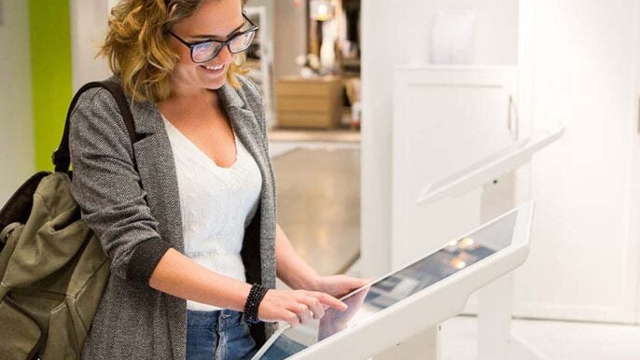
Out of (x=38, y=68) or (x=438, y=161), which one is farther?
(x=38, y=68)

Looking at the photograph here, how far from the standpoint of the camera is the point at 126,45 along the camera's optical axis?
5.38 feet

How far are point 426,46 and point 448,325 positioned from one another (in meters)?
1.55

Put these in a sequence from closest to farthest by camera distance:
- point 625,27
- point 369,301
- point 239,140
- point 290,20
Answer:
point 369,301 < point 239,140 < point 625,27 < point 290,20

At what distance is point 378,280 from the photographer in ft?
5.10

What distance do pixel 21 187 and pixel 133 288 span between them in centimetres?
31

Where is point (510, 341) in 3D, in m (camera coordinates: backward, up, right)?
(-3.37, -0.60, 0.71)

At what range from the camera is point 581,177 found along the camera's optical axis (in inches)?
181

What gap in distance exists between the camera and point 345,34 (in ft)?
61.2

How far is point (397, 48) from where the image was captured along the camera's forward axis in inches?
201

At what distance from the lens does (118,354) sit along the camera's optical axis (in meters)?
1.63

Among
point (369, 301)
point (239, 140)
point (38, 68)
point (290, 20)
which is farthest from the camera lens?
point (290, 20)

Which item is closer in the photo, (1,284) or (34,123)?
(1,284)

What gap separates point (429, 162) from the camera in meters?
4.75

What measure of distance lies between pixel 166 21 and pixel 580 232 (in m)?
3.48

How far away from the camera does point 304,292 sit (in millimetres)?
1486

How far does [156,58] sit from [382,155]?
3.67 metres

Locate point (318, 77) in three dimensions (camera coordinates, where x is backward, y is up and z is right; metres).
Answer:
(-14.97, 1.69, -0.02)

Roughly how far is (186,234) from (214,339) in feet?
0.69

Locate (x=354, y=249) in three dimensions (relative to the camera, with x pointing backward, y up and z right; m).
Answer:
(-6.45, -0.49, 0.24)

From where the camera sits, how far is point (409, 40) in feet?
16.7

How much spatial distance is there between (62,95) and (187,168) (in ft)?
20.7
